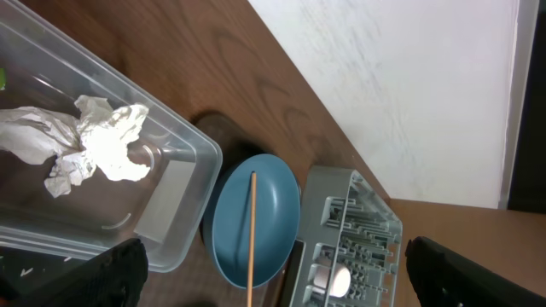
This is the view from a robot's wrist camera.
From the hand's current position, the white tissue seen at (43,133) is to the left.
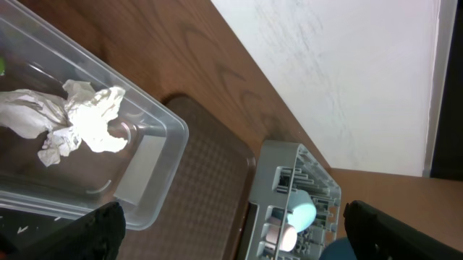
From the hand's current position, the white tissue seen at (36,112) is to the left.
